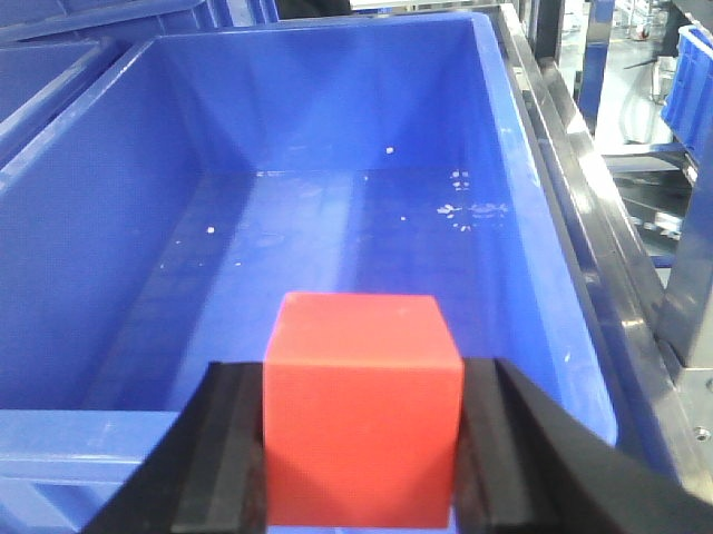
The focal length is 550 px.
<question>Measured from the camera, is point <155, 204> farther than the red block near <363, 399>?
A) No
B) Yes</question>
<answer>B)</answer>
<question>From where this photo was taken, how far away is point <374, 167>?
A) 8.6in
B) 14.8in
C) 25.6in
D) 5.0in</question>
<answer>C)</answer>
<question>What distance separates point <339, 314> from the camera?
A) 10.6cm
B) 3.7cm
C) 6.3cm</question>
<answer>A)</answer>
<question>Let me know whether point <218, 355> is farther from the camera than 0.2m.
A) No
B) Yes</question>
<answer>B)</answer>
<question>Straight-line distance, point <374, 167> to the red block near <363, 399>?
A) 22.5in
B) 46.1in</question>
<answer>A)</answer>
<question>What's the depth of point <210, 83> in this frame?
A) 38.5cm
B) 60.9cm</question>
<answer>B)</answer>
